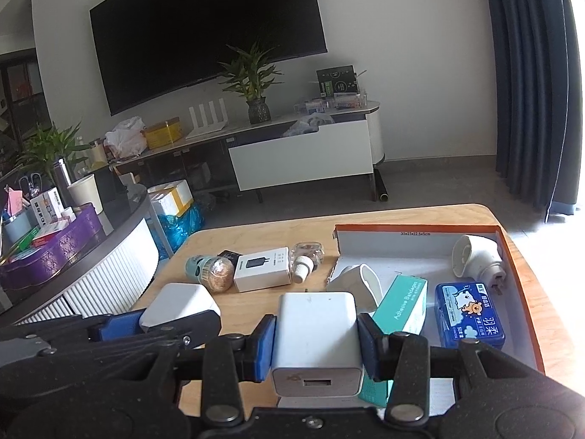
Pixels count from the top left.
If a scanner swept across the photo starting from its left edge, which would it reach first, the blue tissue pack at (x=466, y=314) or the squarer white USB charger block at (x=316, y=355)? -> the squarer white USB charger block
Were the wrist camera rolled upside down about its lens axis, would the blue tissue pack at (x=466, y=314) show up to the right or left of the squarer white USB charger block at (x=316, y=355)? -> left
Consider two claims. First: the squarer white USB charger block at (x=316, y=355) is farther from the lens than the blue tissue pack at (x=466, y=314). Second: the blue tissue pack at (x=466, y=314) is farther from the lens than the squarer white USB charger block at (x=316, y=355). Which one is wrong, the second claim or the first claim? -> the first claim
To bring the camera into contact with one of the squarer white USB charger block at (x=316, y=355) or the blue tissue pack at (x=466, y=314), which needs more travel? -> the blue tissue pack
